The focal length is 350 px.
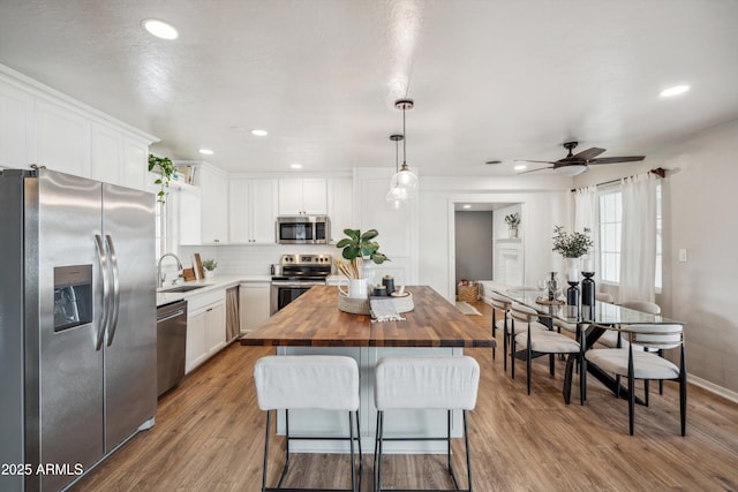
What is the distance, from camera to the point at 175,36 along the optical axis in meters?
1.78

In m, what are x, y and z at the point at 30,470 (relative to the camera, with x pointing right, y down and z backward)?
(-1.66, 1.10, -1.71)

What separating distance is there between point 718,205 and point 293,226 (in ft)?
15.6

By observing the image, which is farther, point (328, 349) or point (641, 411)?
point (641, 411)

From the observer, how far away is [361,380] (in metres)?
2.17

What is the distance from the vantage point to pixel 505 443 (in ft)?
7.88

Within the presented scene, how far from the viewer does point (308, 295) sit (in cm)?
330

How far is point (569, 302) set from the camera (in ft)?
10.9

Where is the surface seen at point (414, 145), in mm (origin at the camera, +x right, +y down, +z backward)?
(509, -1122, -3898)

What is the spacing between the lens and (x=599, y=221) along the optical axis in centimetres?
502

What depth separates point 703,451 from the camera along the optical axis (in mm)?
2301

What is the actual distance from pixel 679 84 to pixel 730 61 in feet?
0.99

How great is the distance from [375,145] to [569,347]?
2.74 m

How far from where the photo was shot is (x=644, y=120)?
3061mm

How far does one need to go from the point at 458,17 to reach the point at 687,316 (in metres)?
3.83

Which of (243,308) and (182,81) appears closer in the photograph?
(182,81)

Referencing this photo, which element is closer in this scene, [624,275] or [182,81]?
[182,81]

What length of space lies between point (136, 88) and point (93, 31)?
666 millimetres

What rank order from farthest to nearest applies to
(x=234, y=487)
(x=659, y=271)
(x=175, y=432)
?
(x=659, y=271) → (x=175, y=432) → (x=234, y=487)

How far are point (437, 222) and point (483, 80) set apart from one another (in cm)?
373

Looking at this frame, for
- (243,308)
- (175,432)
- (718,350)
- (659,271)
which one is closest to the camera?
(175,432)

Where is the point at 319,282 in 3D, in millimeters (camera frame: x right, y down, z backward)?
(-688, 518, -4891)

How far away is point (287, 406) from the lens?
1.72 meters
